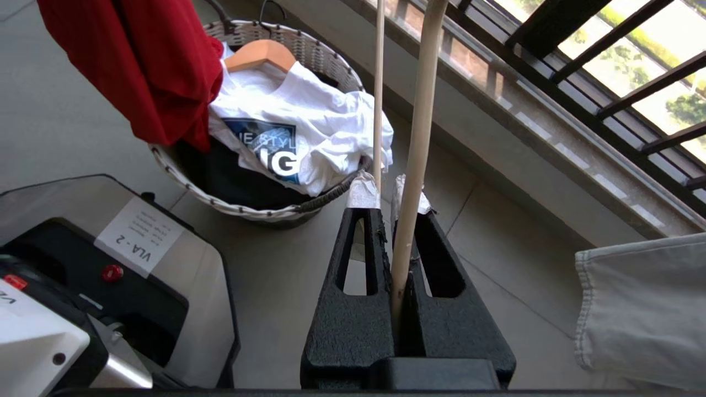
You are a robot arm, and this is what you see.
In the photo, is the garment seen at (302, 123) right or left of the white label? right
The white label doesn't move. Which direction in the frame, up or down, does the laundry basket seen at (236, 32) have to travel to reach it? down
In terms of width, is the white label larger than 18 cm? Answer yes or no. no
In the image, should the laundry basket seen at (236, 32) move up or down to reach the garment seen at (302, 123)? down
